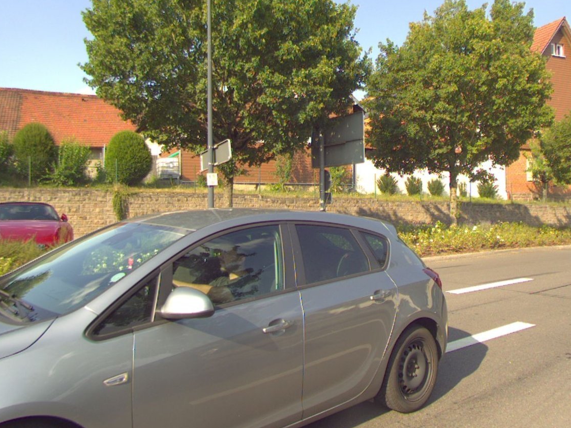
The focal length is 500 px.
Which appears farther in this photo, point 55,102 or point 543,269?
point 55,102

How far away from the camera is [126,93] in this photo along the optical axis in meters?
12.3

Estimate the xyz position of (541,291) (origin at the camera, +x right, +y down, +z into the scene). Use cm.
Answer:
(456, 133, 900)

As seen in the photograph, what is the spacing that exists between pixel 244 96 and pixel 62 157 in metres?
12.0

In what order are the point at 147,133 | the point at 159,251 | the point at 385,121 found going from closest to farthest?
the point at 159,251, the point at 147,133, the point at 385,121

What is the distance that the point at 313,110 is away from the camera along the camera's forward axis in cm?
1189

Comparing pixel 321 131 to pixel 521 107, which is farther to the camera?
pixel 521 107

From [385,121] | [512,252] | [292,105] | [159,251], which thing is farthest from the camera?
[385,121]

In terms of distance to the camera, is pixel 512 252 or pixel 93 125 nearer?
pixel 512 252

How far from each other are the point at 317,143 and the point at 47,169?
12439mm

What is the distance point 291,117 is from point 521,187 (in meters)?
27.4

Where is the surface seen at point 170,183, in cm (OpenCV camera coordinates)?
(-578, -148, 2543)

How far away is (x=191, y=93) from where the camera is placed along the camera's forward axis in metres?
12.8

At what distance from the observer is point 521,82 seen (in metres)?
16.0

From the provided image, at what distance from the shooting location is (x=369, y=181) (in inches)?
1189

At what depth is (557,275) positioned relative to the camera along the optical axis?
11.1 metres

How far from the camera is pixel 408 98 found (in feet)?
55.5

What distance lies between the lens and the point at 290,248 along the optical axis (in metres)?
3.14

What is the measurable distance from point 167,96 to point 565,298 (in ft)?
30.8

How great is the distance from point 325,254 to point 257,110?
10613mm

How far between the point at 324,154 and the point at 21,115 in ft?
103

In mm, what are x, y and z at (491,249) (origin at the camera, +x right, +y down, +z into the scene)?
(6658, 1097, 16246)

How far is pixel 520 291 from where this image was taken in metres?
8.96
